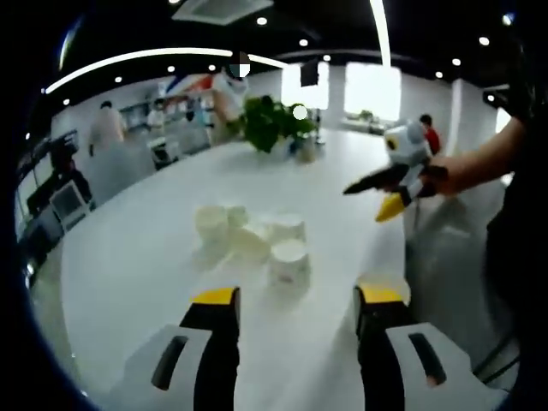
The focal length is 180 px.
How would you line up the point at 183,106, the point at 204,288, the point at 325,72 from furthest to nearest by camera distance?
the point at 325,72, the point at 183,106, the point at 204,288

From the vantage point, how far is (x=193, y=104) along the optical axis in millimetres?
3127

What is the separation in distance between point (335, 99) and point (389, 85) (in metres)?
1.63

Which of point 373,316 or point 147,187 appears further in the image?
point 147,187

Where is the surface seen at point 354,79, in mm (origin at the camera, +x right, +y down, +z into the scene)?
(1667, -3589, 3817)

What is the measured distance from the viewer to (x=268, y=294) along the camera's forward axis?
27.5 cm

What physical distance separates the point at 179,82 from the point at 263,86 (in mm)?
2624

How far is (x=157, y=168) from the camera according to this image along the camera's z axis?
218.5 cm

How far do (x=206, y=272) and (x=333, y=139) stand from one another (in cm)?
129.7

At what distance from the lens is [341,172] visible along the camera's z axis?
722mm

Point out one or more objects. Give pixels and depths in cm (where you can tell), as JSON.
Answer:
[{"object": "huddled paper cups", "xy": [257, 238], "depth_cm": 30.3}, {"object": "table", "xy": [128, 258]}]

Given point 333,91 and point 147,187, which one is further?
point 333,91

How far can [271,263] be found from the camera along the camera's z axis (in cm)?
24.6

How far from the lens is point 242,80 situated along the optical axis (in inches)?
48.24

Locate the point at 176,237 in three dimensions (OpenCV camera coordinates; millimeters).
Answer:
(-289, 67, 384)

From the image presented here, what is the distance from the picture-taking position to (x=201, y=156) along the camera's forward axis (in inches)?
39.71

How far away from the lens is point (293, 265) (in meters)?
0.24

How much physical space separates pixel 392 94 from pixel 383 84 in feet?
1.23
